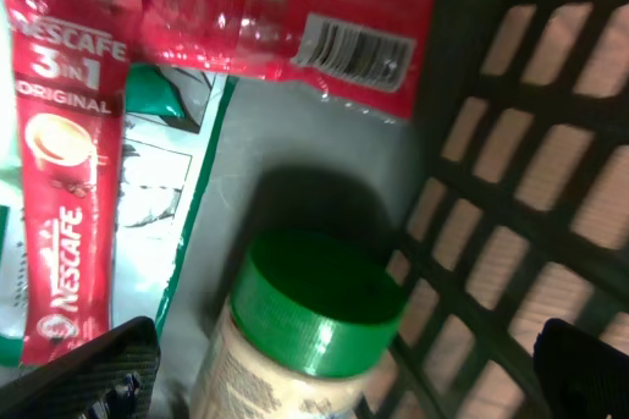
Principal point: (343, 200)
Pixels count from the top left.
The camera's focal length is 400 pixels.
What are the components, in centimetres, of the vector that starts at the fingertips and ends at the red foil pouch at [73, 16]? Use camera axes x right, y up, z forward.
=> (-8.1, 8.9, 2.4)
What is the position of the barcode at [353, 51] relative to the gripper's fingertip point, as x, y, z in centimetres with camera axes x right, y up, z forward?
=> (0.5, 9.0, 5.6)
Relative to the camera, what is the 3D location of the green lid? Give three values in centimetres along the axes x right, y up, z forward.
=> (-1.0, -3.8, 15.0)
